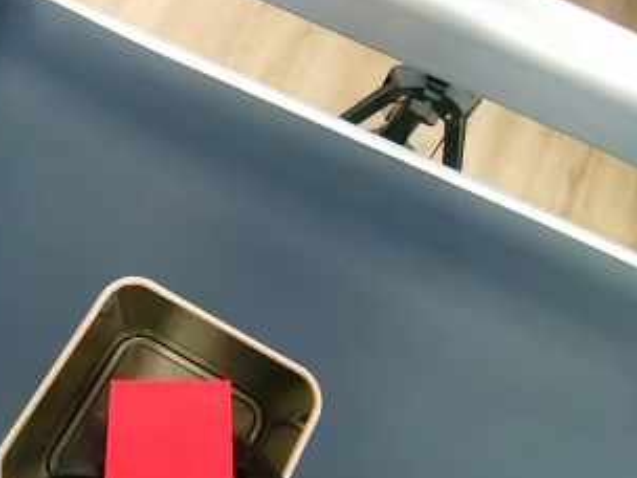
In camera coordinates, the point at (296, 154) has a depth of 29.8 cm.
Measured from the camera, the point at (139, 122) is 28.0 cm away.
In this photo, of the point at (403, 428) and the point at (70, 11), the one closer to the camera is the point at (403, 428).
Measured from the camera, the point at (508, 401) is 27.4 cm away.
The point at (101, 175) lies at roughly 26.2 cm from the camera.
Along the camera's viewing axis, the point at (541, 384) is 28.2 cm out.
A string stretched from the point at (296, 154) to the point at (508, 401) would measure 16.5 cm.
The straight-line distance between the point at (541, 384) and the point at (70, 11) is 32.5 cm.
